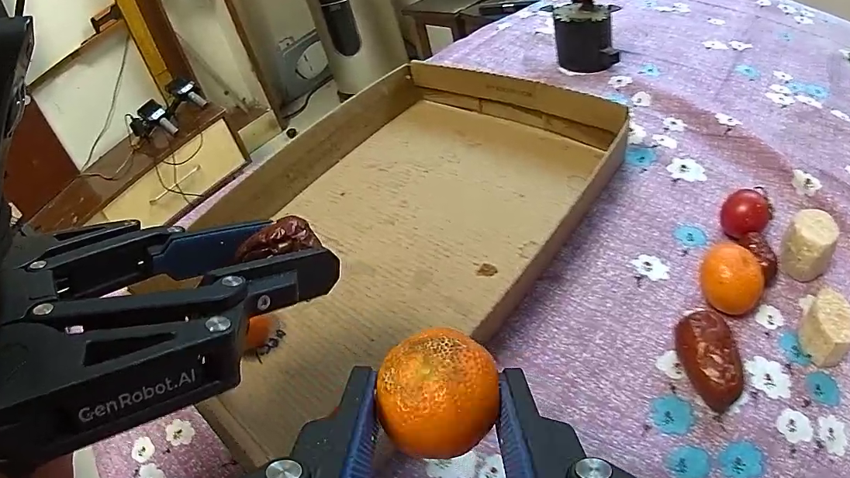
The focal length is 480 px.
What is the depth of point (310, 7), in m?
1.81
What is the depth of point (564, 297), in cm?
25.0
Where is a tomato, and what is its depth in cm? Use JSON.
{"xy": [746, 212], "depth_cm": 23.1}
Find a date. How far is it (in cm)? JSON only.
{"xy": [707, 352], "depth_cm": 18.2}
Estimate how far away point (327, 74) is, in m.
2.29
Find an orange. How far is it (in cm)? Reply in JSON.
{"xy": [436, 394], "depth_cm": 10.5}
